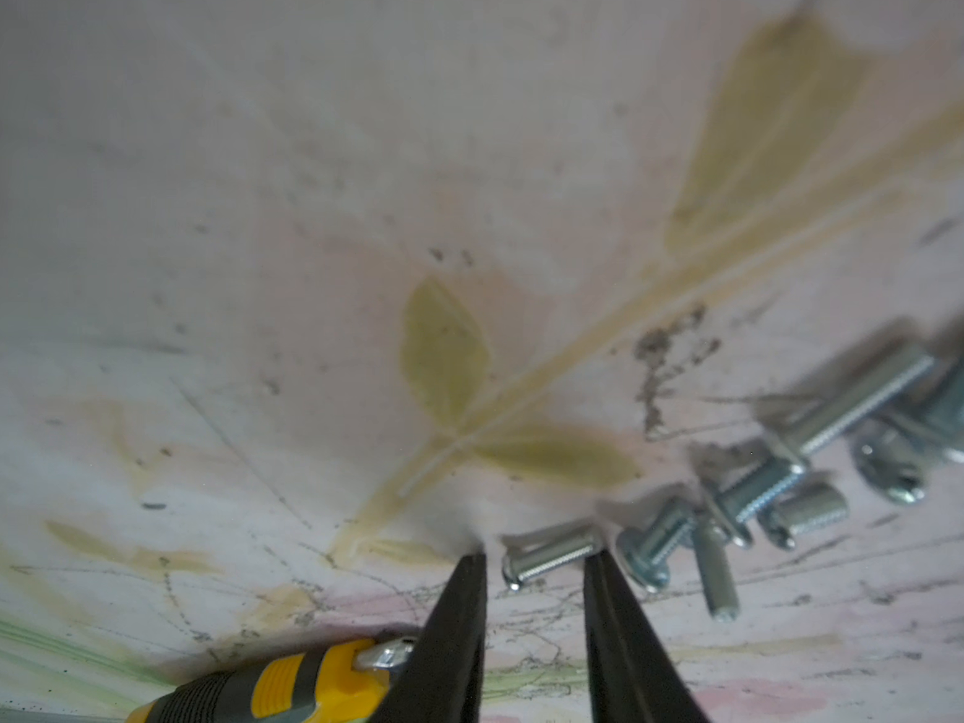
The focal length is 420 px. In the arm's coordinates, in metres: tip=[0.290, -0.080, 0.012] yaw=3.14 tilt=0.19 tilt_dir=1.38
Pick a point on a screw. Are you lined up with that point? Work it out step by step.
Screw: at (581, 543)
Spot straight below the gripper: (536, 578)
Error right in the picture ~ 0.010 m
Error up in the picture ~ 0.011 m
Picture right, in the arm's axes = (cos(yaw), sin(yaw)) = (cos(3.14), sin(3.14)) = (-1.000, 0.002)
Picture up, in the arm's axes = (-sin(yaw), cos(yaw)) = (-0.002, -1.000)
Move = error right * picture right + error up * picture up = 0.010 * (-1.000, 0.002) + 0.011 * (-0.002, -1.000) = (-0.010, -0.011) m
Target = tip + move = (0.290, -0.080) + (-0.010, -0.011) = (0.280, -0.091) m
Distance to move = sqrt((-0.010)**2 + (-0.011)**2) = 0.015 m
Lined up (within 0.02 m)? 0.015 < 0.02, so yes
